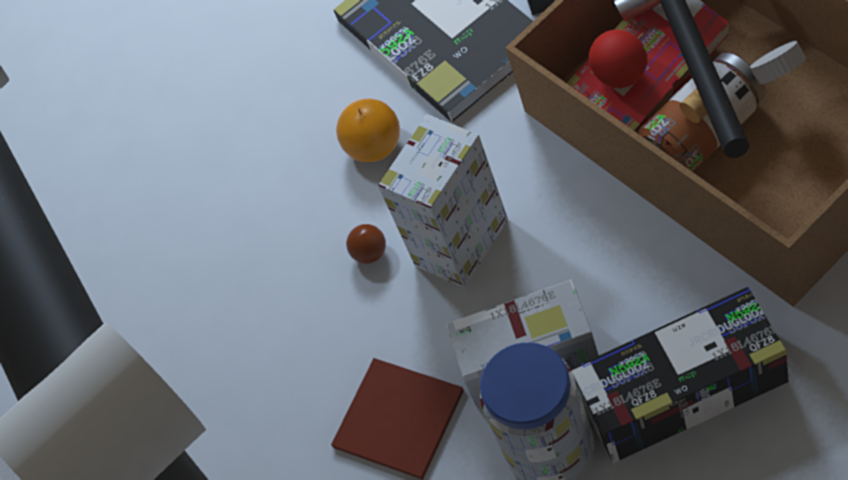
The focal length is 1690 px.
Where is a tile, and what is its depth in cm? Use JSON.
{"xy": [398, 418], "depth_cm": 170.5}
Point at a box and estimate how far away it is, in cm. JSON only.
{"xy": [681, 374], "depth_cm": 159.3}
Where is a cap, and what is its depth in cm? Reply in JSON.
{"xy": [778, 62], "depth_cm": 171.1}
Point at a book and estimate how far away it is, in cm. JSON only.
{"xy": [439, 44], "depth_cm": 191.4}
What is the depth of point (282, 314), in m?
1.807
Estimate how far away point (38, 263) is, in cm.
120.1
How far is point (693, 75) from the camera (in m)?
1.678
